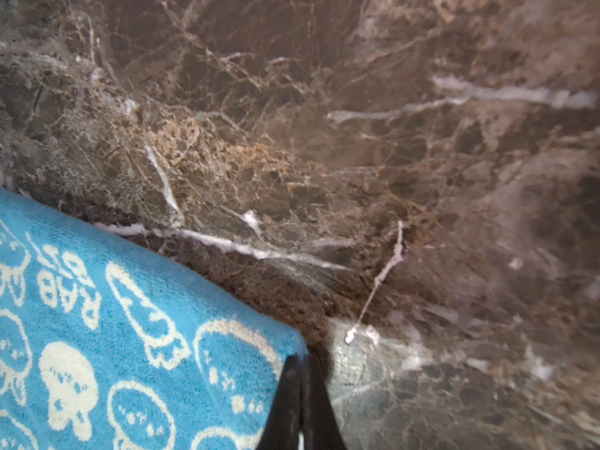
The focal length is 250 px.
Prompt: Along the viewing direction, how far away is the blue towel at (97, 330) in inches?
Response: Relative to the camera, the blue towel at (97, 330) sits at a depth of 5.8 inches.

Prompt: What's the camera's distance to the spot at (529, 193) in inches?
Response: The estimated depth of the spot at (529, 193) from the camera is 3.4 inches.

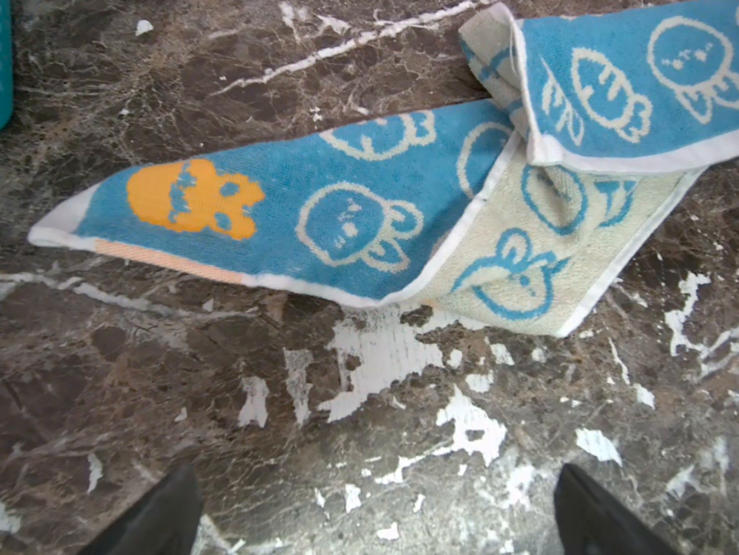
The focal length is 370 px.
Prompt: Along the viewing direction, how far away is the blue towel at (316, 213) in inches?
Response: Relative to the camera, the blue towel at (316, 213) sits at a depth of 7.3 inches.

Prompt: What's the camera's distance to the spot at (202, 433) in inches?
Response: The estimated depth of the spot at (202, 433) from the camera is 7.3 inches.

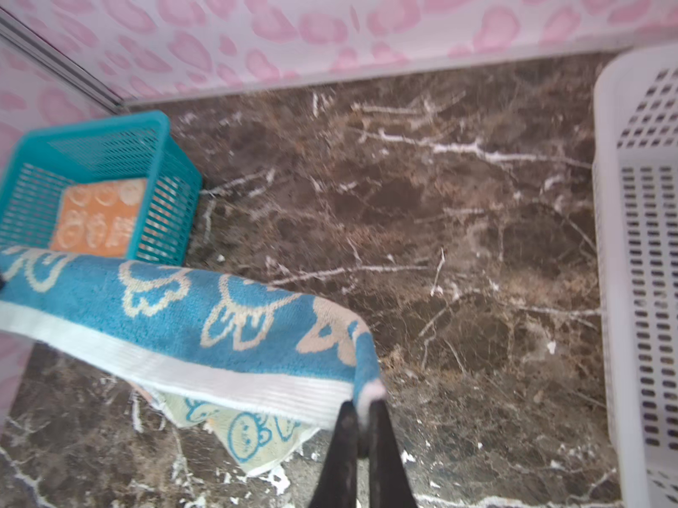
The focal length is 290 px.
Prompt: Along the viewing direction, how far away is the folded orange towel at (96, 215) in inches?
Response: Relative to the camera, the folded orange towel at (96, 215) sits at a depth of 20.6 inches.

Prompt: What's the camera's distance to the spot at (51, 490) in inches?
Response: The estimated depth of the spot at (51, 490) from the camera is 18.2 inches.

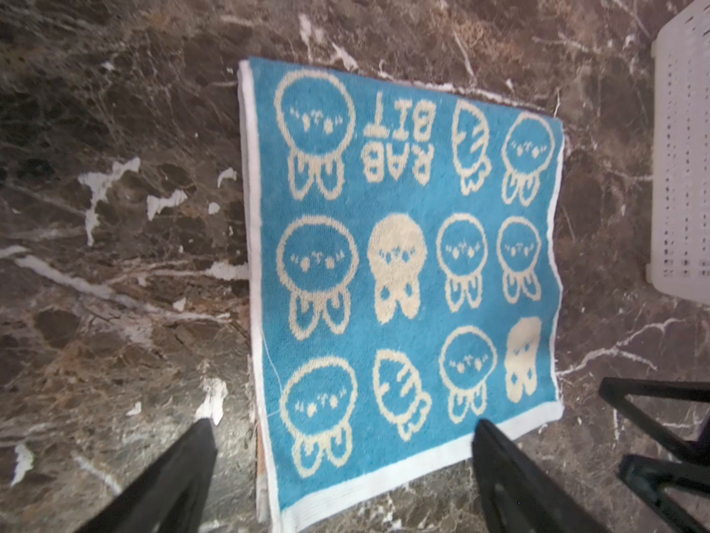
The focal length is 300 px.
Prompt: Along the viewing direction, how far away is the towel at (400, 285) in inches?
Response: Relative to the camera, the towel at (400, 285) sits at a depth of 8.3 inches.

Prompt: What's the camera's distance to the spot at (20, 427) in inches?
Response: The estimated depth of the spot at (20, 427) from the camera is 5.0 inches.

